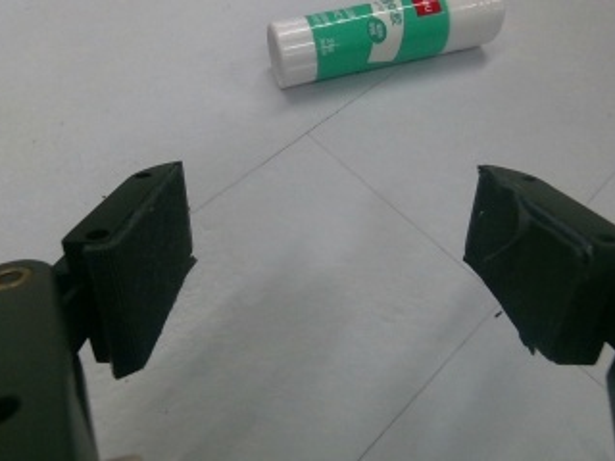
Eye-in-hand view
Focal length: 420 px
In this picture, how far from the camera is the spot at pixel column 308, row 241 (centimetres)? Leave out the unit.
14.3

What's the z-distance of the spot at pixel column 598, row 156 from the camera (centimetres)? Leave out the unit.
16.1

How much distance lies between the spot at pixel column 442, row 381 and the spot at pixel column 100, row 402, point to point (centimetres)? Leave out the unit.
9.8

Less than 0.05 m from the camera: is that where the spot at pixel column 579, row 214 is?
no

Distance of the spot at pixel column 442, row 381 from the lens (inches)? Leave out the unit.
4.8

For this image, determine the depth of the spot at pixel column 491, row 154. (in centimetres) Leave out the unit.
16.1

